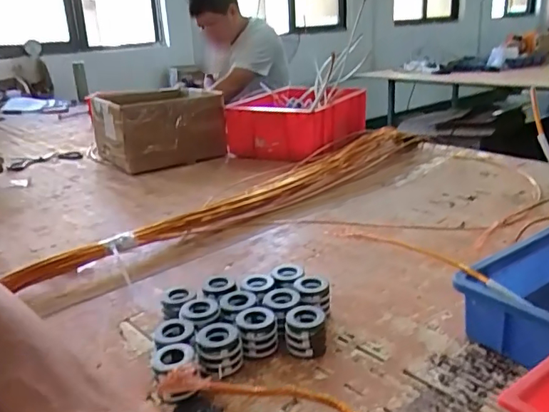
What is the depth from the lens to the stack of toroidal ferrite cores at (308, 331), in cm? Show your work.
Edge pixels: (305, 305), (305, 358)
Physical size parallel to the image plane ≈ 6.4 cm
Size in pixels = 358 − 305 = 53 px
Focal length ≈ 510 px
Depth = focal length × physical size ÷ size in pixels = 510 × 6.4 ÷ 53 = 61.6 cm
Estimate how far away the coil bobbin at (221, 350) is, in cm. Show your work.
Edge pixels: (219, 322), (219, 378)
Physical size parallel to the image plane ≈ 6.4 cm
Size in pixels = 378 − 322 = 56 px
Depth = focal length × physical size ÷ size in pixels = 510 × 6.4 ÷ 56 = 58.3 cm
